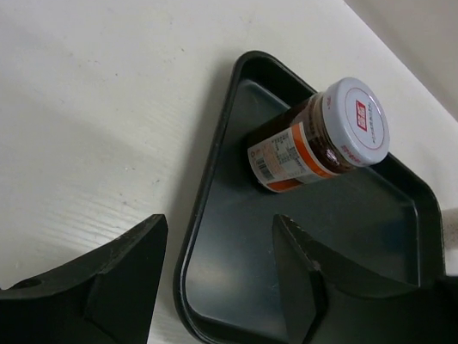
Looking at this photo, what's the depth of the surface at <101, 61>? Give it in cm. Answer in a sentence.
The surface at <101, 61> lies at roughly 22.9 centimeters from the camera.
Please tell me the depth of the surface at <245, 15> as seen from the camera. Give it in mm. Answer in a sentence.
The surface at <245, 15> lies at roughly 336 millimeters from the camera.
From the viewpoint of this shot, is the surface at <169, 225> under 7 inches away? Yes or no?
No.
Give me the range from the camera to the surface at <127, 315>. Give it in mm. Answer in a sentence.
From the viewpoint of this photo, the surface at <127, 315> is 97 millimeters away.
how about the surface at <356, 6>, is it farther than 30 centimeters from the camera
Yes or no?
Yes.
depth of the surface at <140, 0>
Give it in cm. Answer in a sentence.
The distance from the camera to the surface at <140, 0> is 26.3 centimeters.
